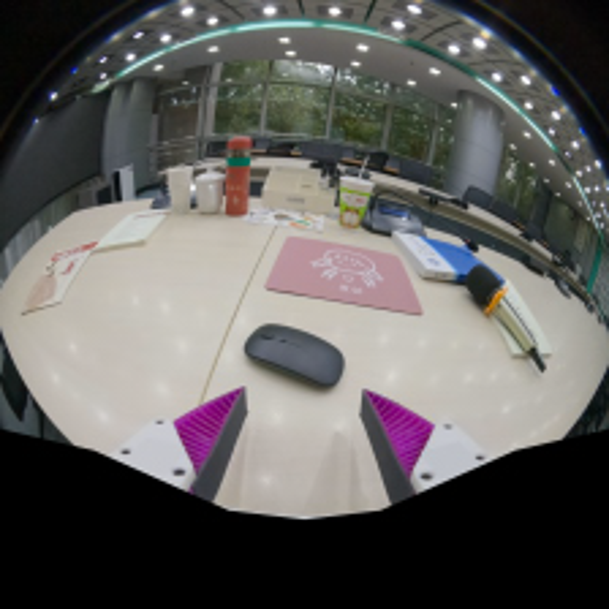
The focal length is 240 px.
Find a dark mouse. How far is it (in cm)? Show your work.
Location: (292, 352)
Edge pixels: (248, 337), (341, 368)
Size in pixels = √((341 - 248)² + (368 - 337)²) = 98 px
Real size ≈ 10.8 cm
Depth = focal length × real size / size in pixels = 240 × 10.8 / 98 = 26.4 cm
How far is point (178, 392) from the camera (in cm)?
21.0
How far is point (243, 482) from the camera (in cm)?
15.2
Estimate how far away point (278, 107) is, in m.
3.517
